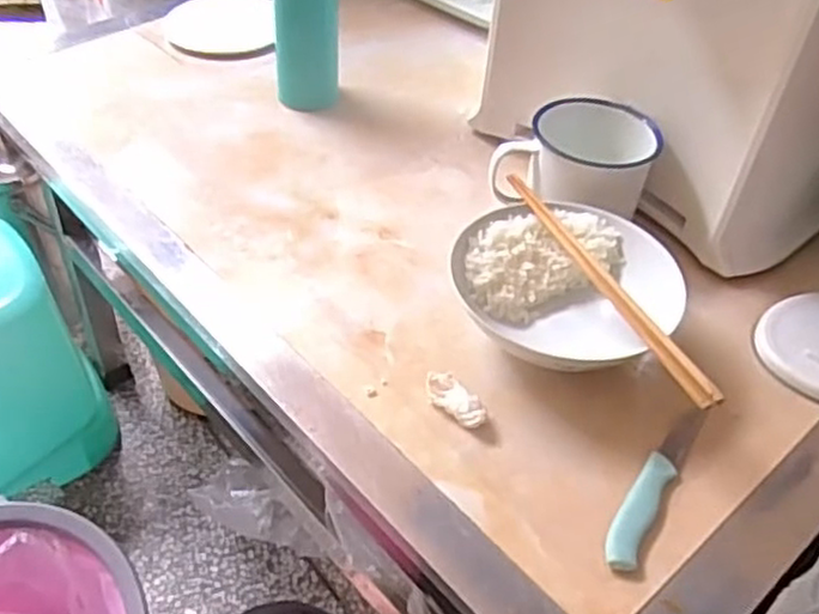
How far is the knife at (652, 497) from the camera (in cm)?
48.2
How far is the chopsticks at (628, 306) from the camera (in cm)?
52.6
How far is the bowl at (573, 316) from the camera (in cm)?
55.9
